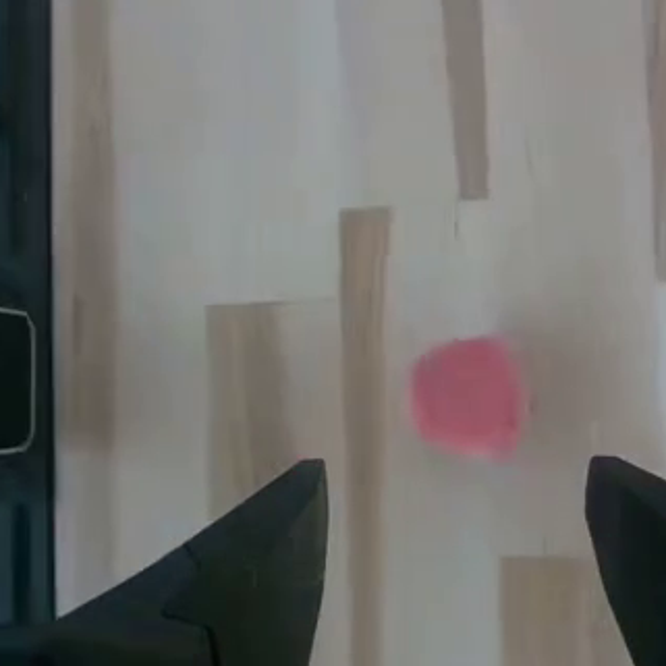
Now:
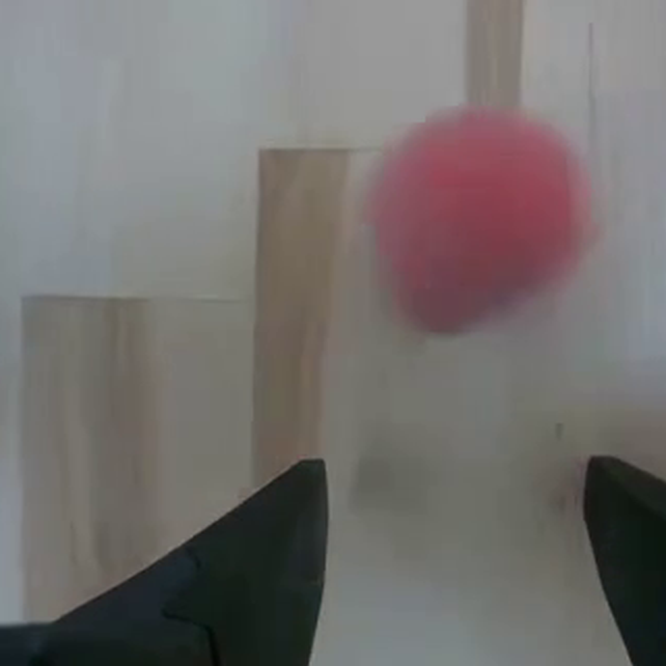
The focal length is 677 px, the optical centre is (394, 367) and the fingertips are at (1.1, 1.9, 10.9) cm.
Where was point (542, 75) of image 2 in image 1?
[500, 162]
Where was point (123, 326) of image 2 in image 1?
[263, 321]
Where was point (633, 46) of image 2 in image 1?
[551, 141]
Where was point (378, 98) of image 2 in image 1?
[407, 178]
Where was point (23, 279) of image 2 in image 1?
[205, 293]
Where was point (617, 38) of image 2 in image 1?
[541, 138]
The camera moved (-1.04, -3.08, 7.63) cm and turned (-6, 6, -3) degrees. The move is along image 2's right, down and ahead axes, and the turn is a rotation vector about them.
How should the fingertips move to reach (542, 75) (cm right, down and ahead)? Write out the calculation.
Same point in image 1: (500, 162)
Lens distortion: small
Without the rotation = (500, 162) rotated by (6, -6, 3) degrees = (444, 89)
Shift in x = 444 - 542 = -98 px
Pixels from centre = 444 - 394 = 50 px
Depth = (focal length · move right - pixels from centre · move ahead) / shift = (677 · (-1.04) - 50 · 7.63) / (-98) = (-704.08 - 381.5) / (-98) = -1085.58 / (-98) = 11.1 cm
Right of the camera = (x - centre x) · depth / focal length = (542 - 394) · 11.1 / 677 = 2.4 cm
Down from the camera = (y - centre y) · depth / focal length = (75 - 367) · 11.1 / 677 = -4.8 cm
Offset = (right, down, depth) - fingertips = (2.4, -4.8, 11.1) - (1.1, 1.9, 10.9) = (1.3, -6.7, 0.2) cm
If I closed now, would that point be between the fingertips? no
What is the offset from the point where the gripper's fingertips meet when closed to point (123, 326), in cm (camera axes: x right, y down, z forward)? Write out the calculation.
Same point in image 1: (263, 321)
Lens distortion: small
Without the rotation = (263, 321) rotated by (6, -6, 3) degrees = (190, 238)
Shift in y = 238 - 326 = -88 px
Pixels from centre = 238 - 367 = -129 px
Depth = (focal length · move down - pixels from centre · move ahead) / shift = (677 · (-3.08) - (-129) · 7.63) / (-88) = (-2085.16 - (-984.27)) / (-88) = -1100.89 / (-88) = 12.5 cm
Right of the camera = (x - centre x) · depth / focal length = (123 - 394) · 12.5 / 677 = -5.0 cm
Down from the camera = (y - centre y) · depth / focal length = (326 - 367) · 12.5 / 677 = -0.8 cm
Offset = (right, down, depth) - fingertips = (-5.0, -0.8, 12.5) - (1.1, 1.9, 10.9) = (-6.1, -2.7, 1.6) cm
If I closed now, would that point be between the fingertips? no
